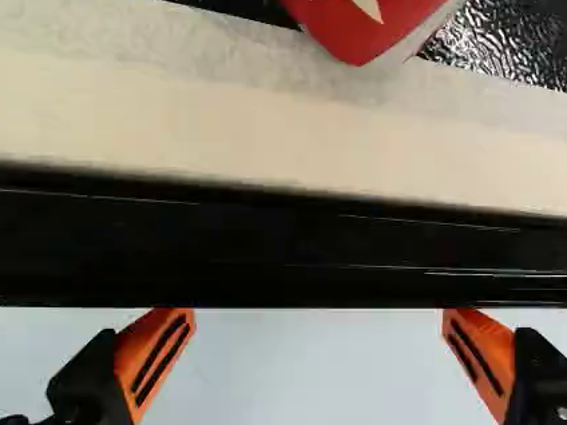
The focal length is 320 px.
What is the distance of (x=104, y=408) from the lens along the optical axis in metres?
0.11

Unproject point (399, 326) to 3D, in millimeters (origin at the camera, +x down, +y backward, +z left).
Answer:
(348, -920, -353)

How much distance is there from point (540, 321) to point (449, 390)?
0.38 metres

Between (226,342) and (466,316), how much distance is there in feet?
2.64

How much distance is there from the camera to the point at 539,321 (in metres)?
0.92

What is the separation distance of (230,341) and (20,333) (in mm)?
482

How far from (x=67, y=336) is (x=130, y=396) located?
853 mm

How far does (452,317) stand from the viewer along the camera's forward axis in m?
0.15

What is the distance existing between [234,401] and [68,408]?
0.86 meters

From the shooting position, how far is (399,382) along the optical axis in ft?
2.97

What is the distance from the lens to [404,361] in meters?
0.91

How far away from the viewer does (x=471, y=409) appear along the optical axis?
3.038ft

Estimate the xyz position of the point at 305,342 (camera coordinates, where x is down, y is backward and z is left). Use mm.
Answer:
(369, -880, -64)

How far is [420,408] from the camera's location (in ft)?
2.97

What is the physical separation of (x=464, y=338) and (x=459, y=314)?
12 mm

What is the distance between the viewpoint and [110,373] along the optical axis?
122mm

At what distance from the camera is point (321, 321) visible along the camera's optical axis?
2.924 feet

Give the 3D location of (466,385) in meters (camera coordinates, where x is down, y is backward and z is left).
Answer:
(0.556, -0.932, -0.585)
